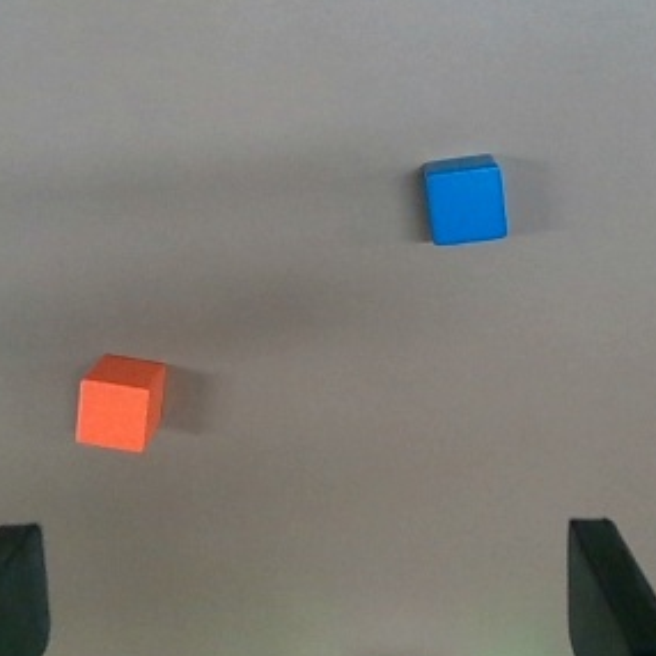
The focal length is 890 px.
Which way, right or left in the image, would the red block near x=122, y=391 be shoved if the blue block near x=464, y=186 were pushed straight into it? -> left
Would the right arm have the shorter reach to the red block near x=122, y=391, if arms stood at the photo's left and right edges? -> no
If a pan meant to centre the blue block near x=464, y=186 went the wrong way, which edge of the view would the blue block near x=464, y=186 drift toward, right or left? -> right
